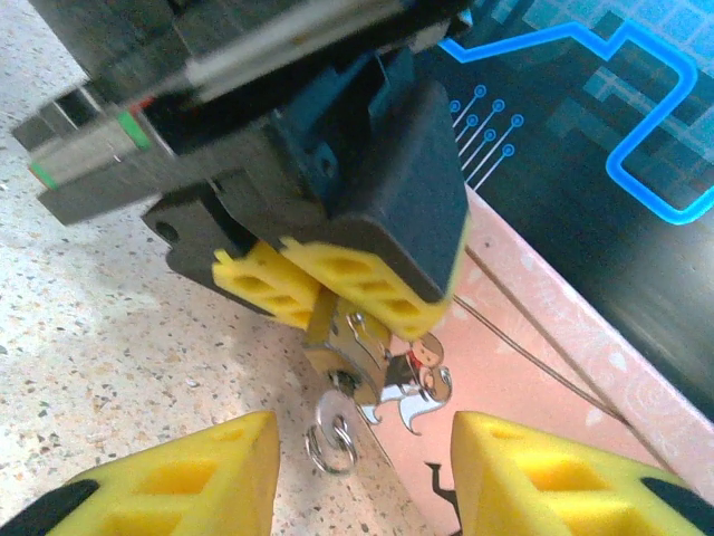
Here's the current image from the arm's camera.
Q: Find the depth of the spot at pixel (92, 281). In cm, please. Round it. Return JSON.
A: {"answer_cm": 20}
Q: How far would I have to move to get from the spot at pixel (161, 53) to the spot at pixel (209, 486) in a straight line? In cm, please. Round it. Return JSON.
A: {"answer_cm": 6}
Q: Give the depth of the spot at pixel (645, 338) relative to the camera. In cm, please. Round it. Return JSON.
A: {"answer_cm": 60}
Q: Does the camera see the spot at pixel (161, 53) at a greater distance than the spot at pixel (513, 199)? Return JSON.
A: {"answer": false}
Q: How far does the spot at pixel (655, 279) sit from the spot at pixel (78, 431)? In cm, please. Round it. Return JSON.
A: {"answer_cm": 66}
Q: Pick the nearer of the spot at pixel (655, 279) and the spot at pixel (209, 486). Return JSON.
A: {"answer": "spot at pixel (209, 486)"}
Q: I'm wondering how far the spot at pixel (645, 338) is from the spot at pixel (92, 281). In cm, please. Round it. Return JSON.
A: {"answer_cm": 66}
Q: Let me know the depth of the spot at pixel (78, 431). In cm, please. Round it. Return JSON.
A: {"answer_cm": 15}
